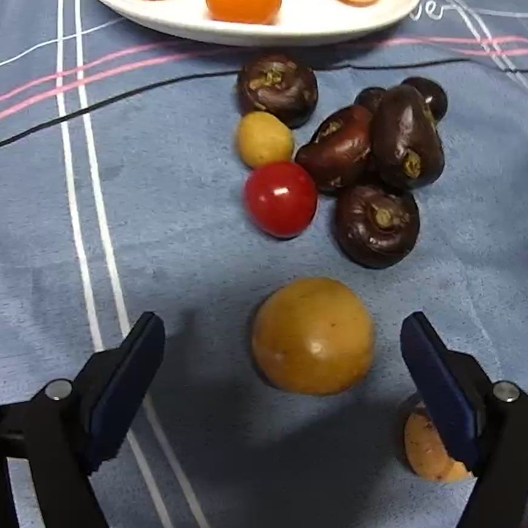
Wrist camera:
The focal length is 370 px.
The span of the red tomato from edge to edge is 3 cm.
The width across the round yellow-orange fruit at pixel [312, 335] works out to 5 cm.
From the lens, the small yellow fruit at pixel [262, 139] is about 16 cm away.
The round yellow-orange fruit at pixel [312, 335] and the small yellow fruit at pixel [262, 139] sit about 9 cm from each other.
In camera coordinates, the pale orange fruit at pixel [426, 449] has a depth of 11 cm.
